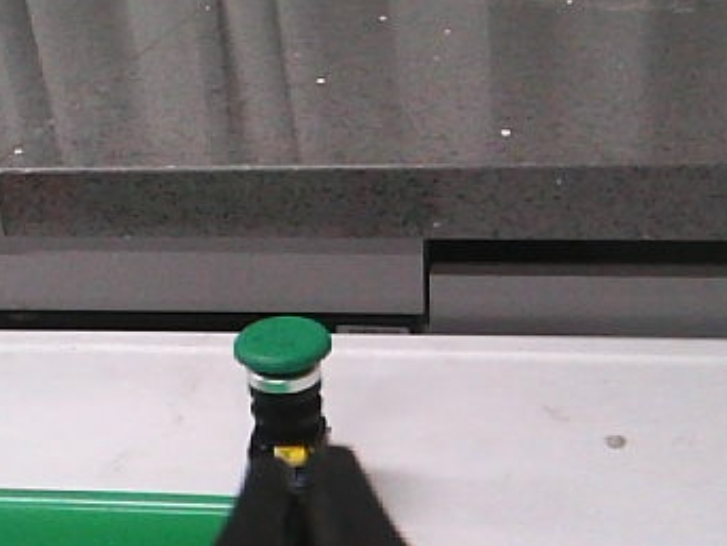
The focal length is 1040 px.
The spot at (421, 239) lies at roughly 53 centimeters from the camera.
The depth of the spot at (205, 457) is 47 centimeters.
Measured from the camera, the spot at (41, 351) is 56 centimeters away.
